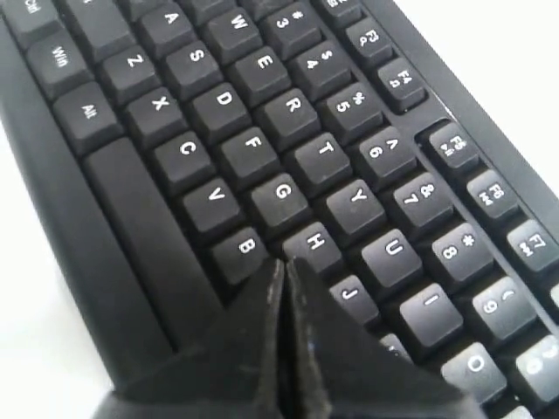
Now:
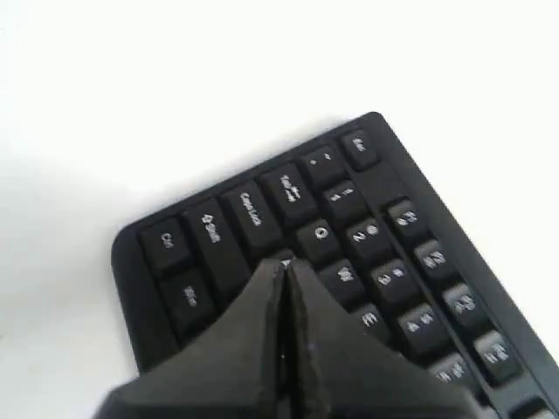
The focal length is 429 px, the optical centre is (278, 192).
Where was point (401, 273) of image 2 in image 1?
[303, 16]
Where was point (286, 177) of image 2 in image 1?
out of view
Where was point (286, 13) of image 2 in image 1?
out of view
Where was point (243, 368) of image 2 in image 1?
on the gripper
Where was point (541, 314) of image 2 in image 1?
[460, 63]
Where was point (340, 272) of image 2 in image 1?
[235, 21]
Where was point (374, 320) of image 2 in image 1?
[273, 63]
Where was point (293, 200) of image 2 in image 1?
out of view
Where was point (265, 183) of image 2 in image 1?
out of view
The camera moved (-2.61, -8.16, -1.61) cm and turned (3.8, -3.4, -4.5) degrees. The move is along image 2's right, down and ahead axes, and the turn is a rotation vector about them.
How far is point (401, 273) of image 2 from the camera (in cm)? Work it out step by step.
Match in image 1: (303, 16)
Lens distortion: small
Corrected for the turn = (303, 16) rotated by (-3.8, 3.4, 4.5) degrees = (340, 51)
Parallax in y = 51 − 273 = -222 px
Pixels from centre = 51 − 192 = -141 px
Depth = (focal length × move down − pixels from centre × move ahead) ÷ parallax = (429 × (-8.16) − (-141) × (-1.61)) ÷ (-222) = (-3500.64 − 227.01) ÷ (-222) = -3727.65 ÷ (-222) = 16.8 cm
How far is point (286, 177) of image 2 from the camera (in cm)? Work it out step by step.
Match in image 1: out of view, so can't triangulate
Estimated depth ≈ 18.7 cm
